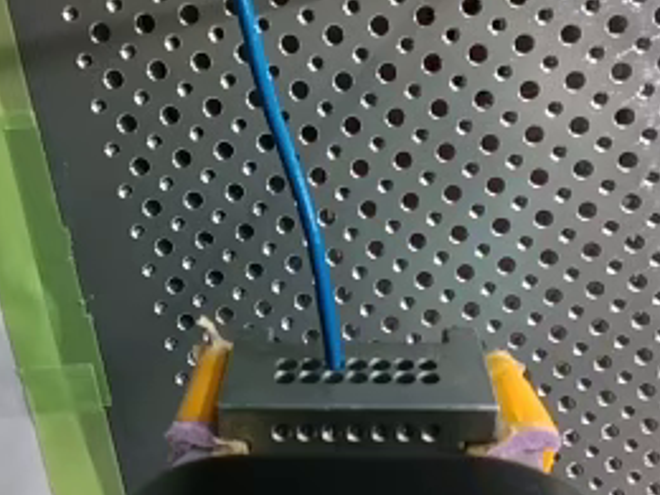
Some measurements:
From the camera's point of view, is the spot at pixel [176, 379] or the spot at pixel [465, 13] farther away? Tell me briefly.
The spot at pixel [176, 379], it's more distant.
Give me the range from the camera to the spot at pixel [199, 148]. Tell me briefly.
Looks like 0.353 metres.
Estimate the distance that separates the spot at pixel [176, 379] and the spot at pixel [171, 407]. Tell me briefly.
roughly 0.016 metres
